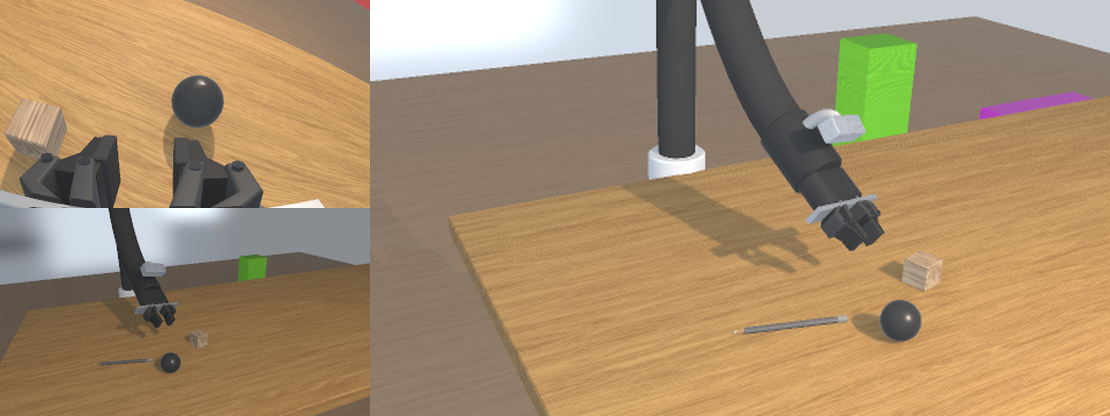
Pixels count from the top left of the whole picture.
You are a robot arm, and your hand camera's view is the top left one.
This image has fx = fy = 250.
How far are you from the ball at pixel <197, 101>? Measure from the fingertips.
80 mm.
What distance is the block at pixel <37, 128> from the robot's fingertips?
84 mm.
